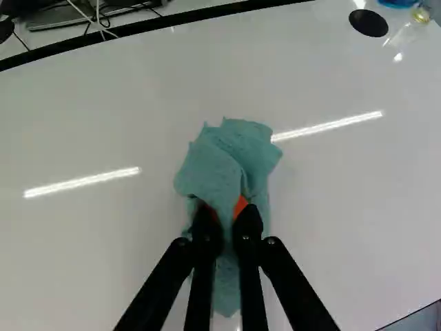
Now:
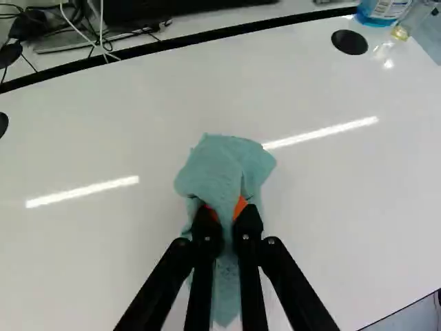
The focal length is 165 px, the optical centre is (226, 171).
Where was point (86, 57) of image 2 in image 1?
[82, 34]
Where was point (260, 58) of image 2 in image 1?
[271, 37]
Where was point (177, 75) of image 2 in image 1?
[180, 55]
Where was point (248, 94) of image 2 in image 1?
[258, 77]
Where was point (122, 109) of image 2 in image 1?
[120, 93]
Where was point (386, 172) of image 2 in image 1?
[405, 167]
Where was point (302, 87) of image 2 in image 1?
[317, 71]
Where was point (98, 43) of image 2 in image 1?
[94, 19]
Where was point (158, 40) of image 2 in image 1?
[159, 15]
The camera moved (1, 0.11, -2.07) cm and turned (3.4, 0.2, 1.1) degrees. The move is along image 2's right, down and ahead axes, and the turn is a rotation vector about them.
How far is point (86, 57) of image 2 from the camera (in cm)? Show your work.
In image 1: (82, 34)
Lens distortion: too large to triangulate
Estimated depth: about 37.0 cm
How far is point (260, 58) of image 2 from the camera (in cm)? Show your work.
In image 1: (271, 37)
Lens distortion: small
Corrected for the turn = (271, 37) rotated by (-3.4, -0.2, -1.1) degrees = (266, 52)
Disparity in x = 266 - 260 = 6 px, too small to triangulate
Estimated depth: about 37.2 cm
